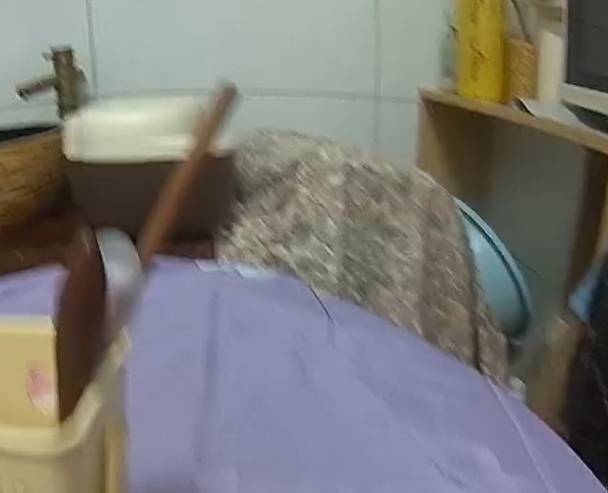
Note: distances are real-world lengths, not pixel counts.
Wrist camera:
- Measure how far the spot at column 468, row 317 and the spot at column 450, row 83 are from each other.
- 594 mm
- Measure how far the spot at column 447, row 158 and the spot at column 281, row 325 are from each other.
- 909 mm
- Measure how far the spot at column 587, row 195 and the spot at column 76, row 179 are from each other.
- 846 mm
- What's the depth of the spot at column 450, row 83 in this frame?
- Its depth is about 1257 mm.
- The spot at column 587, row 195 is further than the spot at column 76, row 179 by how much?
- About 224 mm.
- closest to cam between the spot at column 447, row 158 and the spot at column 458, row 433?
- The spot at column 458, row 433 is nearer the lens.
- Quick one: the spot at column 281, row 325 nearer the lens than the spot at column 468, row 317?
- yes
